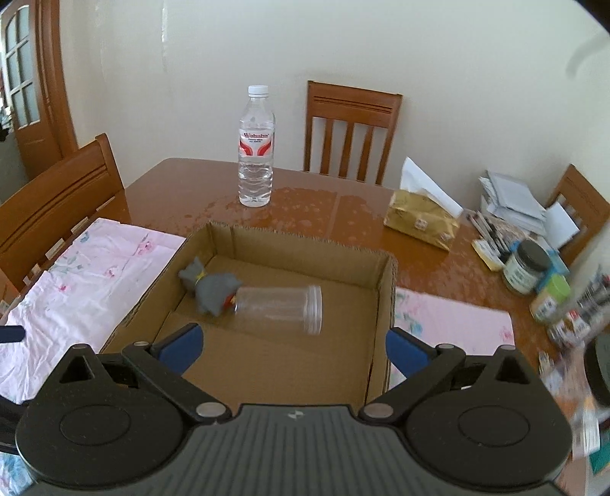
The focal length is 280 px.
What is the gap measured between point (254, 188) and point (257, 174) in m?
0.028

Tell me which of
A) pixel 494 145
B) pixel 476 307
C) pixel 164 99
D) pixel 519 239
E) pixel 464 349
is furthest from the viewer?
pixel 164 99

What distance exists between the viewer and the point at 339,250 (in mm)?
346

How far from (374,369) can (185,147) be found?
1.464m

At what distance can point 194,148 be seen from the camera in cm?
133.8

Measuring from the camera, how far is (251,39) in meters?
0.922

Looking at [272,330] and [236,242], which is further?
[236,242]

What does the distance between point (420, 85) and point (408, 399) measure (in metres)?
1.219

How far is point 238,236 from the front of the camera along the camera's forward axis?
0.371 metres

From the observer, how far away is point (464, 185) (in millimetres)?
1129

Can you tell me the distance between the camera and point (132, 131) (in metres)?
1.336

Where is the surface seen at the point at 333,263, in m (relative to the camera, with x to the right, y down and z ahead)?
(0.047, 0.002, 0.361)

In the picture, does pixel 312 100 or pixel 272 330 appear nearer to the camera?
pixel 272 330

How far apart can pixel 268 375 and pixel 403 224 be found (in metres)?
0.345

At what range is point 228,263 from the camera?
0.392m

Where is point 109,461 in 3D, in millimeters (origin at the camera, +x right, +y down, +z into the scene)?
(-34, 36, 33)

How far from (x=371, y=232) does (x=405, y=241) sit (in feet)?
0.210

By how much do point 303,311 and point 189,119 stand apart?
133.5 cm

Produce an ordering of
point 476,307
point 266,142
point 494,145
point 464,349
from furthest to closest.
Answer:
1. point 494,145
2. point 266,142
3. point 476,307
4. point 464,349

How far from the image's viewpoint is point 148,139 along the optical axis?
1.354 m

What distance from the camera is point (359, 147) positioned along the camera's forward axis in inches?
44.05

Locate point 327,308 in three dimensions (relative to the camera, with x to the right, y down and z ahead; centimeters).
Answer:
(3.8, 5.8, 34.7)

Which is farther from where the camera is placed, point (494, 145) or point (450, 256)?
point (494, 145)
